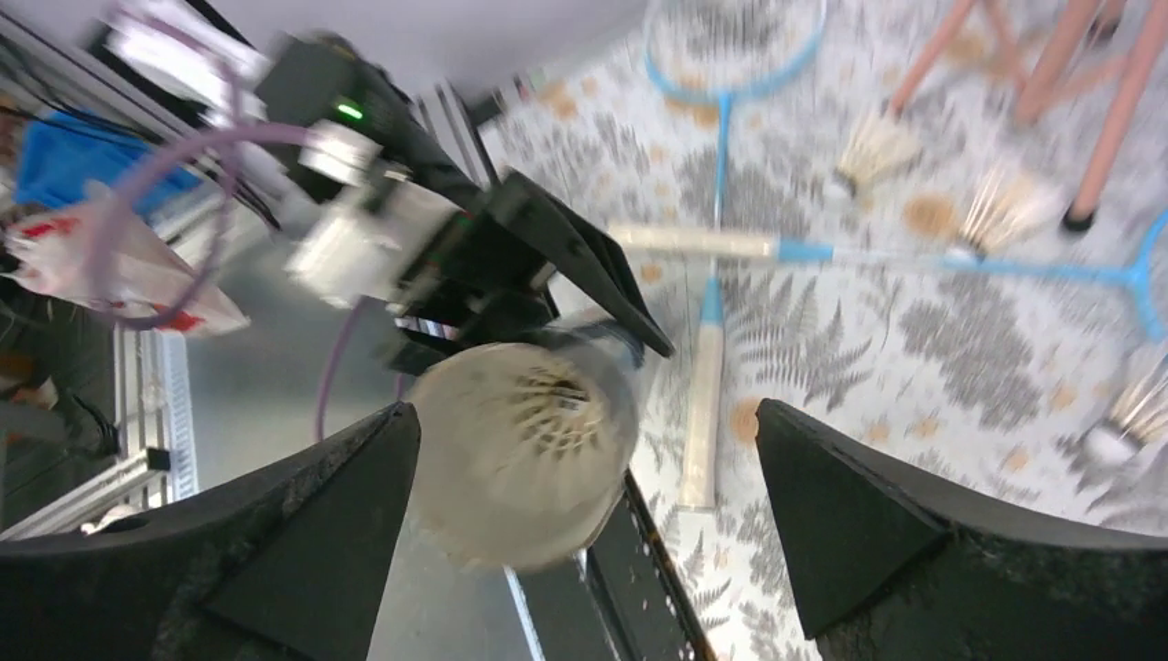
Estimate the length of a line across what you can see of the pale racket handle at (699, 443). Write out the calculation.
True span ≈ 15.8 cm
Edges: (696, 509), (707, 324)
Span in pixels = √((707 − 696)² + (509 − 324)²) = 185 px
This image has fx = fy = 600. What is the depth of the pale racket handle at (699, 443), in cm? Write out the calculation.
Depth = focal length × true span / span in pixels = 600 × 15.8 / 185 = 51.2 cm
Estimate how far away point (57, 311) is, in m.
2.298
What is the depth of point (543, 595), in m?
0.513
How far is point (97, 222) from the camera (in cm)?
61.3
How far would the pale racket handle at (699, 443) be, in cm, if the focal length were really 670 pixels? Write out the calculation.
Depth = focal length × true span / span in pixels = 670 × 15.8 / 185 = 57.2 cm
